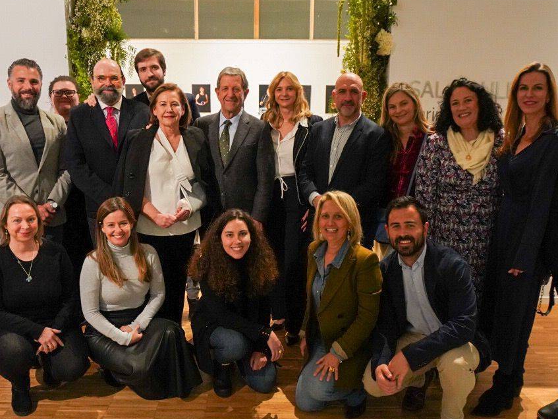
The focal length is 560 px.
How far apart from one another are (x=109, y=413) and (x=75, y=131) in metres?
1.49

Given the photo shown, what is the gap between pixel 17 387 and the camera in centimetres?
268

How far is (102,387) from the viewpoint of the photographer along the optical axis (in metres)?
2.95

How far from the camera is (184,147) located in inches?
119

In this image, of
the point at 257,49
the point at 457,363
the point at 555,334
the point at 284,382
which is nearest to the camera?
the point at 457,363

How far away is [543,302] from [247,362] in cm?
275

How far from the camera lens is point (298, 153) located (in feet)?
10.7

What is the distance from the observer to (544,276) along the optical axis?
264cm

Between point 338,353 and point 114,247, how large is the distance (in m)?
1.20

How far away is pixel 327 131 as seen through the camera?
318 cm

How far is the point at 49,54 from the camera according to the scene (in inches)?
150

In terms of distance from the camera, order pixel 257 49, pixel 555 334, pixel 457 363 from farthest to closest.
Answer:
pixel 257 49 → pixel 555 334 → pixel 457 363

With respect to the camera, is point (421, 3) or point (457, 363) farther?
point (421, 3)

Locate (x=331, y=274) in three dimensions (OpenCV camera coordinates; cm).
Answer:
(24, 29, 257)

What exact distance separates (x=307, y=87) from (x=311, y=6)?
1.23m

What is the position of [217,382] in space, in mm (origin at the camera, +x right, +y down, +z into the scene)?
(-319, 886, 2886)

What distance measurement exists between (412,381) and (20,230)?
1983 mm

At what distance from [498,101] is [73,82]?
2930 mm

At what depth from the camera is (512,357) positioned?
8.74 feet

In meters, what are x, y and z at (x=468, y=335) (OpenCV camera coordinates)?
(0.79, 0.53, 2.40)

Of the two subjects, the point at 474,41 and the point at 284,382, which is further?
the point at 474,41

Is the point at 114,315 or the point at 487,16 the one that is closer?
the point at 114,315

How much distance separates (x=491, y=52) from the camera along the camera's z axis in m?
4.00
